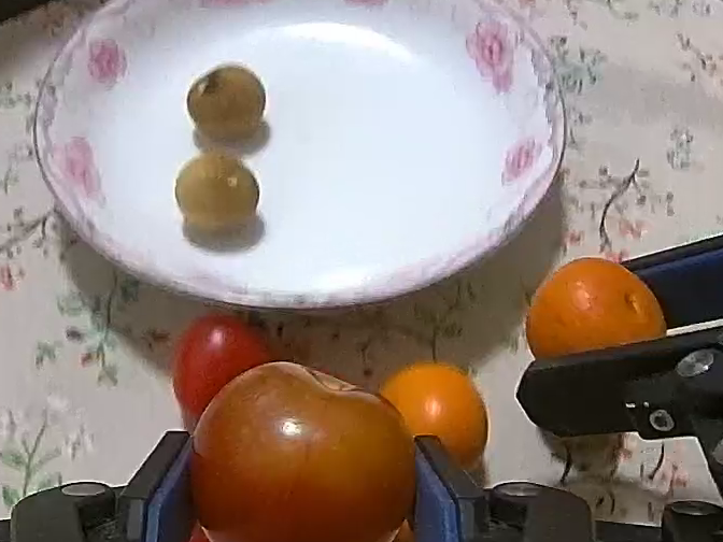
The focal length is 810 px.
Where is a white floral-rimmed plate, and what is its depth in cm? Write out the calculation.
Location: (512, 176)
Edge pixels: (31, 126), (564, 126)
Size in the image = 564 - 31 = 533 px
Actual size ~ 17.6 cm
Depth = focal length * actual size / size in the image = 810 * 17.6 / 533 = 26.7 cm
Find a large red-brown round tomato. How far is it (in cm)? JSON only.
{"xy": [302, 474], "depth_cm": 12.0}
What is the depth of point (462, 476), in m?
0.120
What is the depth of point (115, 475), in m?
0.215
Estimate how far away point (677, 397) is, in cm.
12.4
